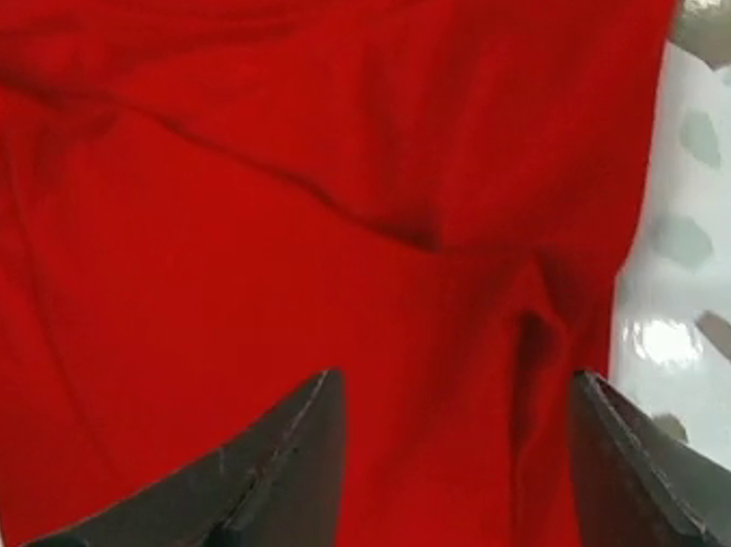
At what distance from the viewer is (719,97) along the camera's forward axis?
18.7cm

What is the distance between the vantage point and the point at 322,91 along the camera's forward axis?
0.723 feet

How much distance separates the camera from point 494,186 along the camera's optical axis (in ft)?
0.669

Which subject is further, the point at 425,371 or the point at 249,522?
the point at 425,371

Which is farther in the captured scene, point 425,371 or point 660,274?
point 425,371

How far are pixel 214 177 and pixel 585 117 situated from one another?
10.3cm

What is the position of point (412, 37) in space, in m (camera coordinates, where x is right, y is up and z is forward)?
(0.012, 0.056, 0.203)

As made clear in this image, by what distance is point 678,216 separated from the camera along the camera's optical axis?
19.7 centimetres

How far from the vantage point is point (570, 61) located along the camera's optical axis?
0.622 ft

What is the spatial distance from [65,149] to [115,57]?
3.3cm

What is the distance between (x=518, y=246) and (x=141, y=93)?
0.380 ft

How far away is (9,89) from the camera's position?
0.251m

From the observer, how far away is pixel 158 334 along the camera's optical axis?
26.1 cm

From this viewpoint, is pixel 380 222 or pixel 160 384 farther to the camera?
pixel 160 384

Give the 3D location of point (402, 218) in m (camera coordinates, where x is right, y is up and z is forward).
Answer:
(0.010, 0.014, 0.217)

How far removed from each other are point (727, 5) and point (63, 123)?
183mm

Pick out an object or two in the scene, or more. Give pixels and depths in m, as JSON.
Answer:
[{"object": "rumpled cloth", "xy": [253, 190], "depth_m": 0.234}]

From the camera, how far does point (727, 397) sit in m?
0.203
